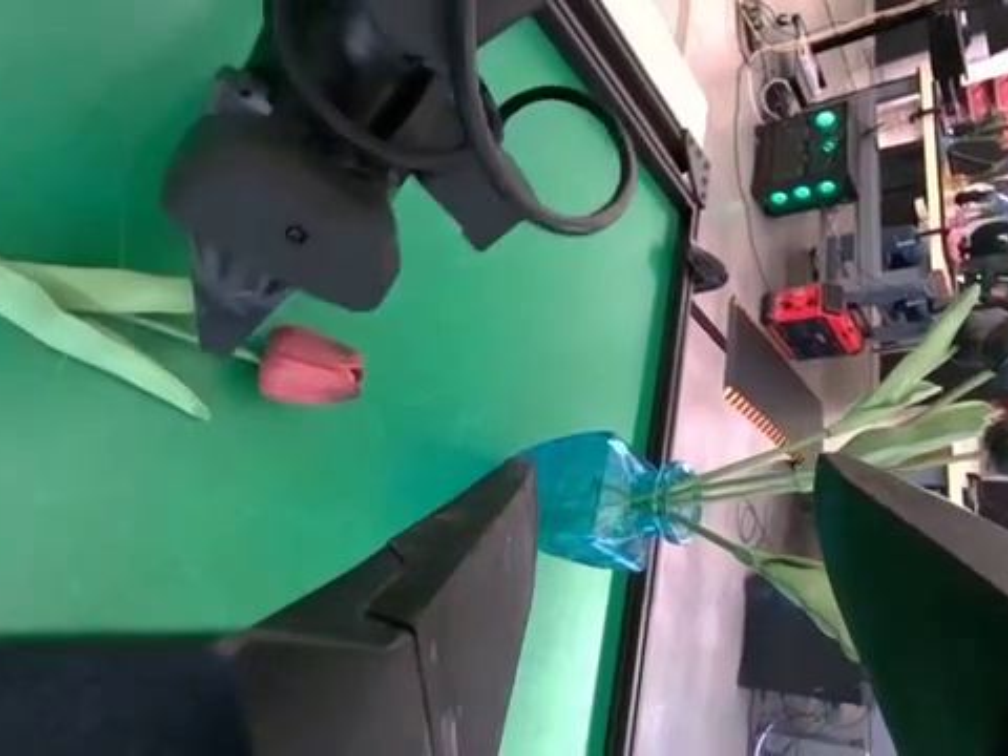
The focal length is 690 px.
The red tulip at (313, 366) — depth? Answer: roughly 307 mm
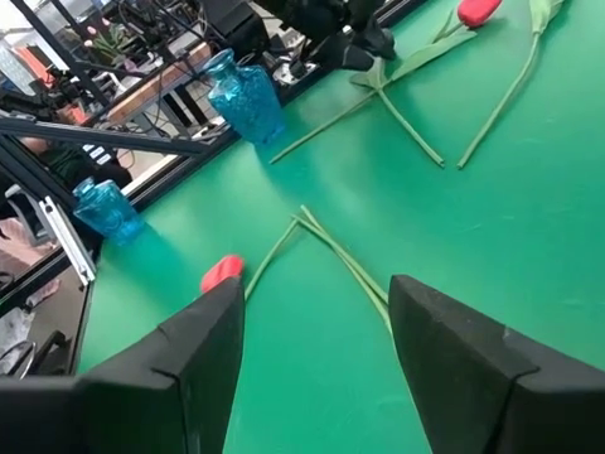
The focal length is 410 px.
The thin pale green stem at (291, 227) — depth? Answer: roughly 391 mm
